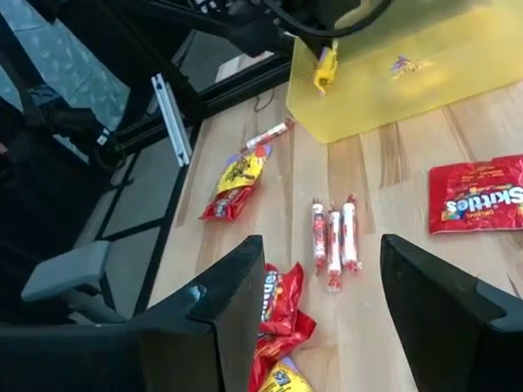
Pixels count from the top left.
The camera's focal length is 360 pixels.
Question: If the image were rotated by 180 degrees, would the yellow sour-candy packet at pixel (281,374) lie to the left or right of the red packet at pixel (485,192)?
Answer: right

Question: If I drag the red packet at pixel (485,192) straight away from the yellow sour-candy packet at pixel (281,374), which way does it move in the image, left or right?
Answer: right

